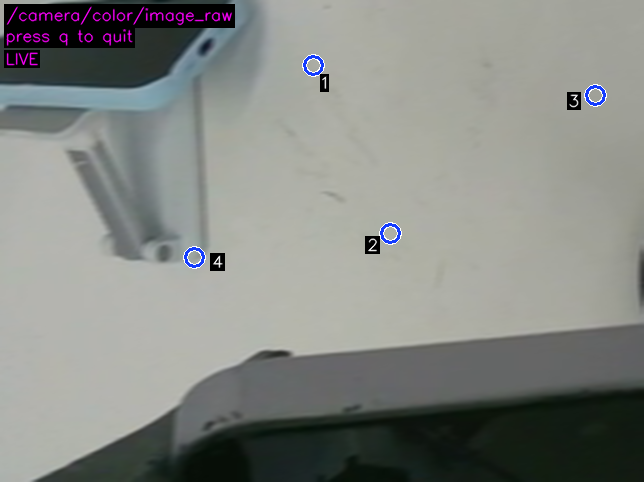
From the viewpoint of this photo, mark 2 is 432mm away.
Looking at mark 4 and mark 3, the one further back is mark 4.
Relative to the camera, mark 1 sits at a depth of 447mm.
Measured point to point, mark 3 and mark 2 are 121mm apart.
